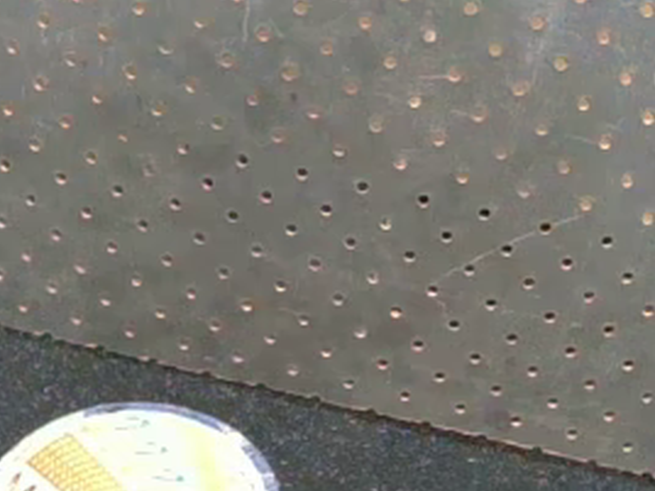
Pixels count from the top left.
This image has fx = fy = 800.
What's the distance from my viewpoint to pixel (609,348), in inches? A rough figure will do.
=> 14
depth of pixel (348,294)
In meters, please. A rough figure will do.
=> 0.35
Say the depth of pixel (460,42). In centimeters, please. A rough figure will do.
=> 31
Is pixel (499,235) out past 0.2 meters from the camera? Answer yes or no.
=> Yes
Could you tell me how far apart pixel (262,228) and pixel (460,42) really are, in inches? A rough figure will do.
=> 4
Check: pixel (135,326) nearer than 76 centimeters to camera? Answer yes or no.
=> Yes
